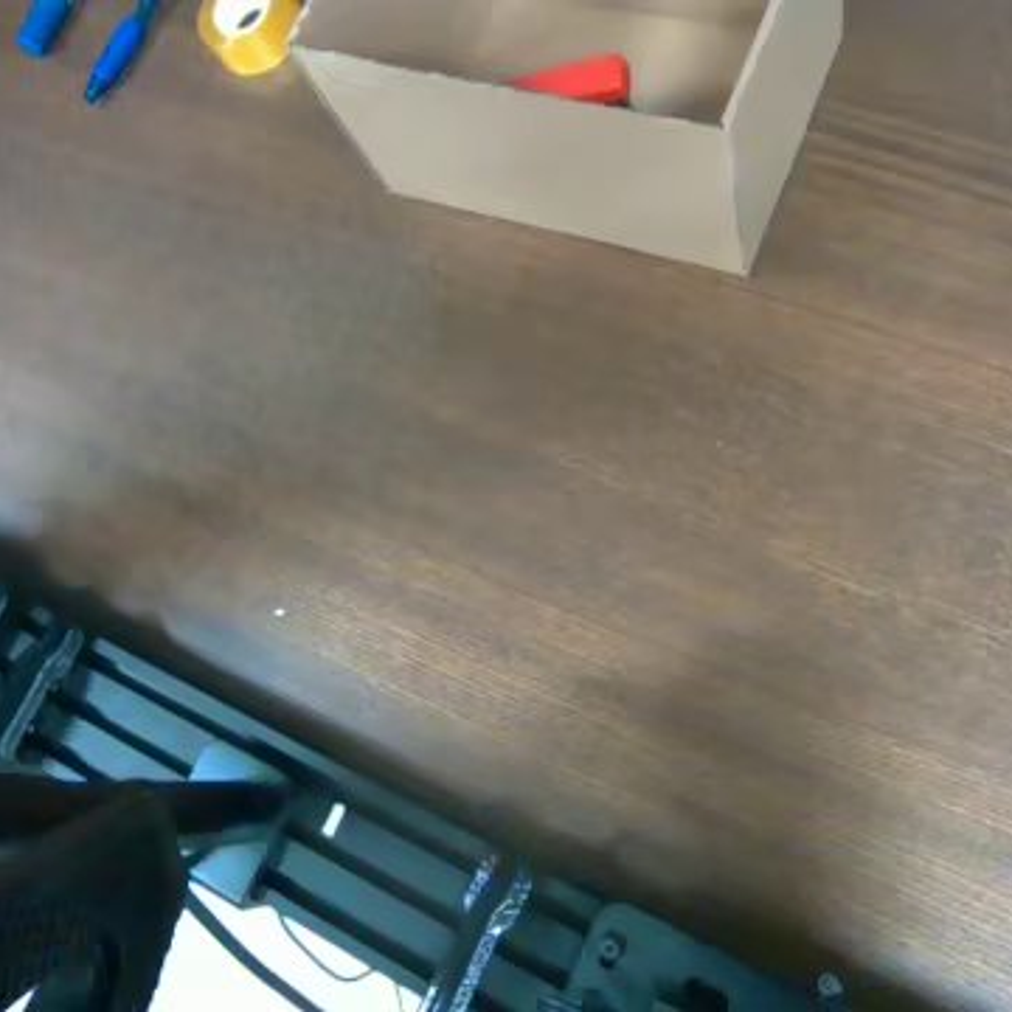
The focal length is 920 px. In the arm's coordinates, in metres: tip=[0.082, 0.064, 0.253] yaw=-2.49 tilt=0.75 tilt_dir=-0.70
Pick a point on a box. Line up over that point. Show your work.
Box: at (656, 178)
Where the gripper would land: (757, 797)
Gap right in the image ≈ -0.030 m
Gap up in the image ≈ 0.236 m
Image right, in the arm's axes = (cos(yaw), sin(yaw)) = (cos(-2.49), sin(-2.49)) = (-0.795, -0.606)
Image up, in the arm's axes = (-sin(yaw), cos(yaw)) = (0.606, -0.795)
Move = gap right × image right + gap up × image up = -0.030 × (-0.795, -0.606) + 0.236 × (0.606, -0.795) = (0.167, -0.169) m
Goal = tip + move = (0.082, 0.064) + (0.167, -0.169) = (0.249, -0.105) m
Length of the move = √(0.167² + (-0.169)²) = 0.238 m
Lined up to begin with (within 0.02 m)? 0.238 ≥ 0.02, so no
